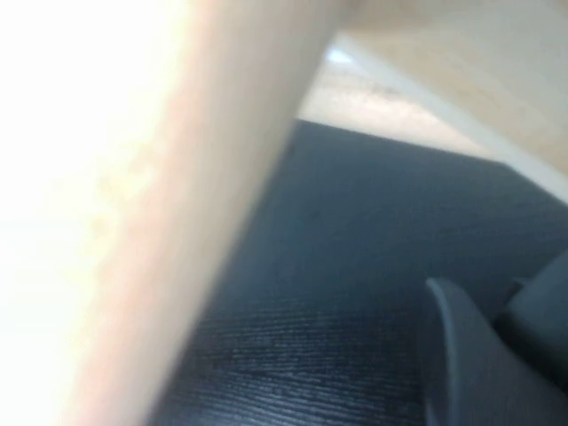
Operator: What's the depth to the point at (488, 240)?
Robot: 31 centimeters
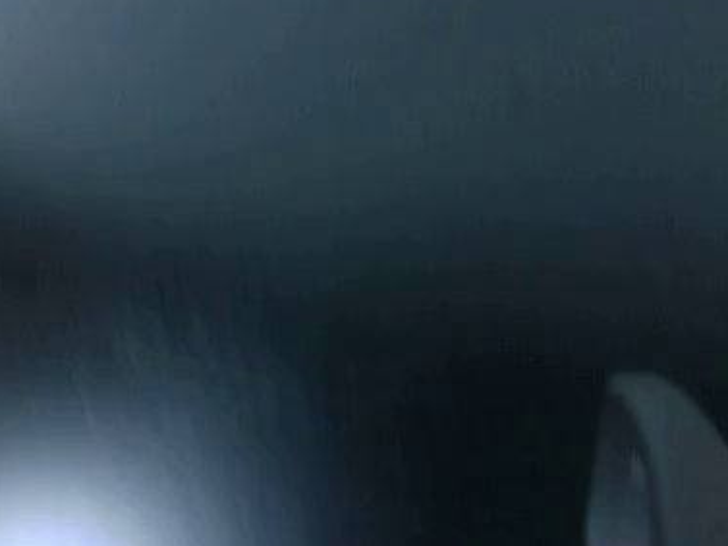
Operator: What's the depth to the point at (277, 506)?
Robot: 49 centimeters
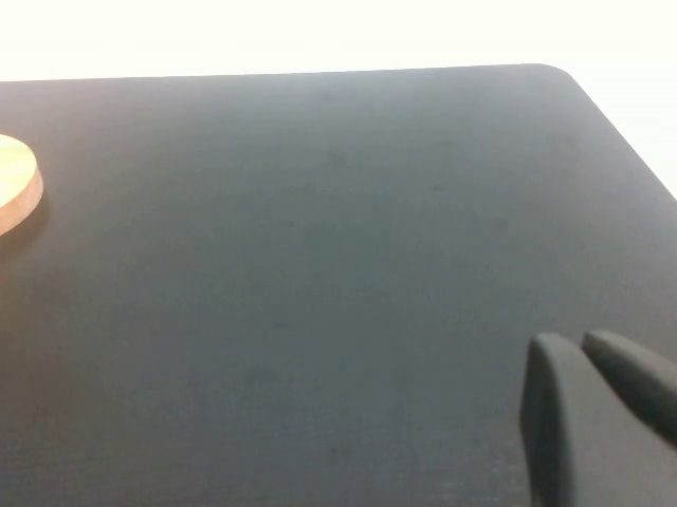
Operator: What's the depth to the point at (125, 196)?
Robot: 46 centimeters
